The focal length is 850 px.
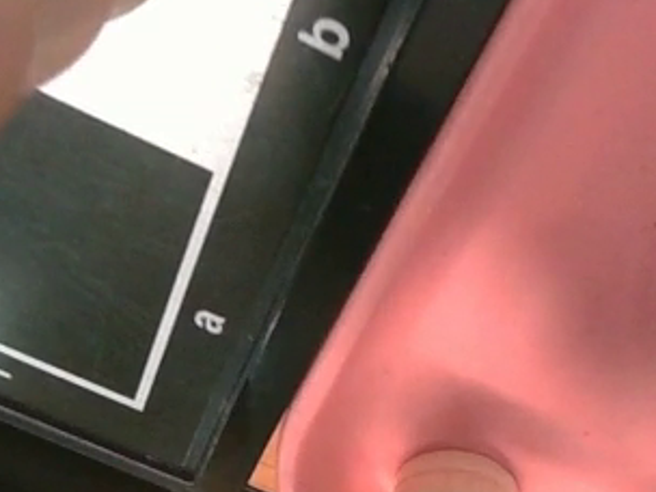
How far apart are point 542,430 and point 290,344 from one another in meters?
0.036

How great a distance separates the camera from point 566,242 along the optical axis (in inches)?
3.41

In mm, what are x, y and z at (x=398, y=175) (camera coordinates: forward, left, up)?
(73, -6, 6)

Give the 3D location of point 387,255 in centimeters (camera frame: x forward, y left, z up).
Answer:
(7.8, -0.6, -0.1)

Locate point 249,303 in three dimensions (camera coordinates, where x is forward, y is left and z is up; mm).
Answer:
(83, 8, -6)

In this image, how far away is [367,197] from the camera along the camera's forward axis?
0.244ft

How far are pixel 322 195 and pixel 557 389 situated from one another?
4.1 centimetres

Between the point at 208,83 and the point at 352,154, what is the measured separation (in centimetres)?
1.3

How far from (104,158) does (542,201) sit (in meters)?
0.042

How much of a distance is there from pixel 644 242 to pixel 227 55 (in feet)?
0.149

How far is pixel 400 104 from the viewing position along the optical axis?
6.9 cm

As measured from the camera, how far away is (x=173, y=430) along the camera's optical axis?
0.312ft

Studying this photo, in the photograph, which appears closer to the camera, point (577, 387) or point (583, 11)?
point (583, 11)

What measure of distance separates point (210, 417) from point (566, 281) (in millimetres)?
41

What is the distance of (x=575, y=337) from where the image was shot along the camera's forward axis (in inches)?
3.65

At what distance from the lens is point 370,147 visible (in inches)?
2.82

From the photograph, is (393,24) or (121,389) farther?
(121,389)

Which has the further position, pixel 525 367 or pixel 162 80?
pixel 525 367

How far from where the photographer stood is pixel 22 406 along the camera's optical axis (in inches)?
3.87

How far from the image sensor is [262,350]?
8.6cm

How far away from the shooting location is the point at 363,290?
0.081m
